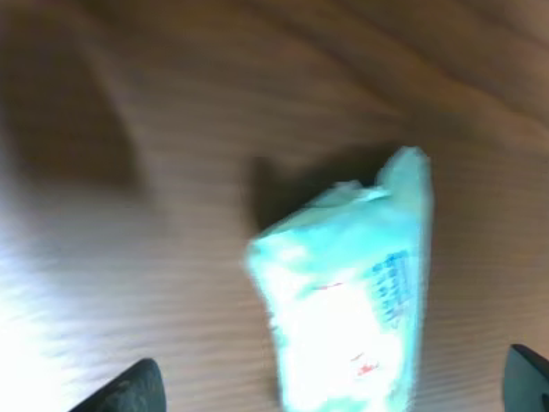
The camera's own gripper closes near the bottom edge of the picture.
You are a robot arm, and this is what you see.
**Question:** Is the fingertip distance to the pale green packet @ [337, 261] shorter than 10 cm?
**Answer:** yes

